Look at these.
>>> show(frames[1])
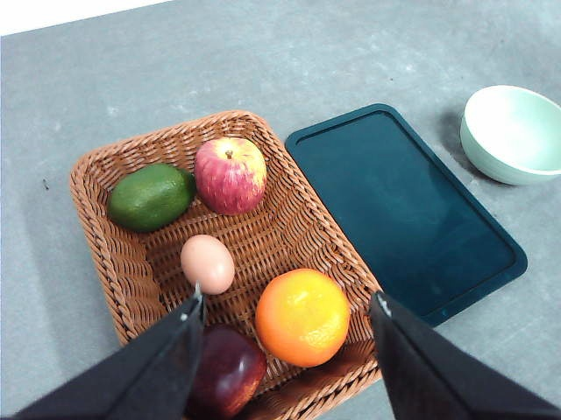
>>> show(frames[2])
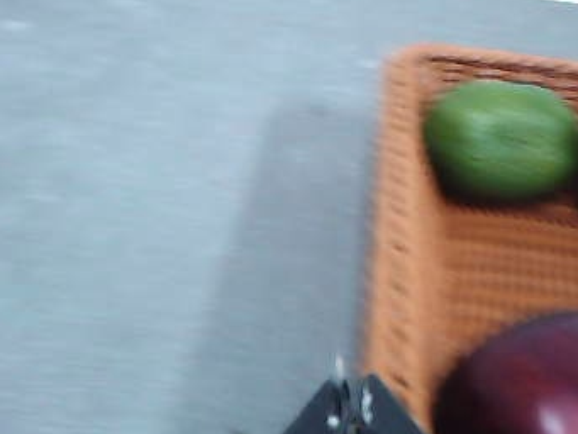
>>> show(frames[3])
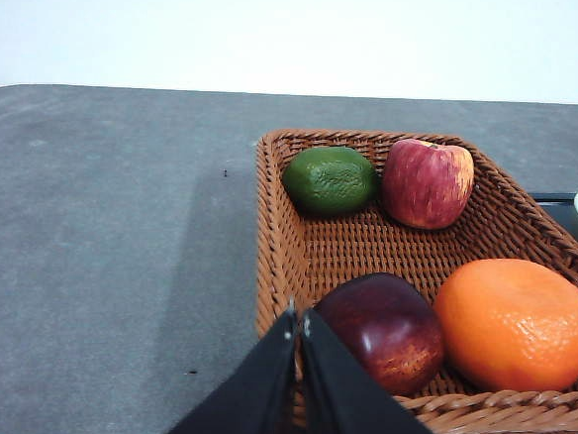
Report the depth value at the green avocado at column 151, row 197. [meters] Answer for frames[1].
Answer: 0.363 meters
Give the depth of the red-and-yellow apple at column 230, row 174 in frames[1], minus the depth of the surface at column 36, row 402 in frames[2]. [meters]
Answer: 0.091 meters
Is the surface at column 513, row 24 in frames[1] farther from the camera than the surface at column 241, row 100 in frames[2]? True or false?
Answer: true
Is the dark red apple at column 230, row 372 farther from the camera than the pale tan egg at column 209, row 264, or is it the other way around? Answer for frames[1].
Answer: the pale tan egg
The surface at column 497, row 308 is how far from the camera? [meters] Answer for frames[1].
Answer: 0.400 meters
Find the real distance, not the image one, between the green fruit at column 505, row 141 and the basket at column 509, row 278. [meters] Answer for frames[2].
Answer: 0.063 meters
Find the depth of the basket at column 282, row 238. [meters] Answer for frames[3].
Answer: 0.270 meters
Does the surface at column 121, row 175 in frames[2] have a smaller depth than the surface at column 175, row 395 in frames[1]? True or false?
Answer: false
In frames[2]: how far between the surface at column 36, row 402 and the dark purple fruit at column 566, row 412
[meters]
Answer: 0.176 meters
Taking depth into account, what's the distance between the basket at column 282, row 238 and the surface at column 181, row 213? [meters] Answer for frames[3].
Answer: 0.162 meters
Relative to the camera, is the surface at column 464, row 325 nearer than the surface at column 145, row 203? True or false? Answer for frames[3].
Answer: true
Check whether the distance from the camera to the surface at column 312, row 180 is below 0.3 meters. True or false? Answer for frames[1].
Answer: false
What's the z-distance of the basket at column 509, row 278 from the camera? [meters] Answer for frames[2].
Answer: 0.327 meters
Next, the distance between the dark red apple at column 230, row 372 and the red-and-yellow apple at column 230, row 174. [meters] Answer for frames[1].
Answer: 0.169 meters
